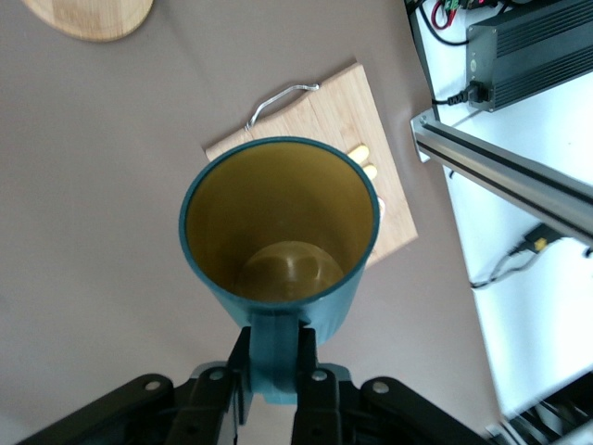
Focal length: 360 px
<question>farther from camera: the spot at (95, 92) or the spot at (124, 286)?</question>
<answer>The spot at (124, 286).</answer>
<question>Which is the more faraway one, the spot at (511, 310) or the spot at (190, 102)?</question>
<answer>Probably the spot at (511, 310).</answer>
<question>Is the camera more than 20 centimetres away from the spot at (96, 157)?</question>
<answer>yes</answer>
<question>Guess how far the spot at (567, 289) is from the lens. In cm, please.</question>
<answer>It's roughly 97.2 centimetres from the lens.</answer>
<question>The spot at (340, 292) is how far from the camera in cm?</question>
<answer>Roughly 13.1 centimetres from the viewpoint.</answer>
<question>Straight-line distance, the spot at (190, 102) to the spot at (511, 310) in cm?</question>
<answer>I'd say 92.3 centimetres.</answer>
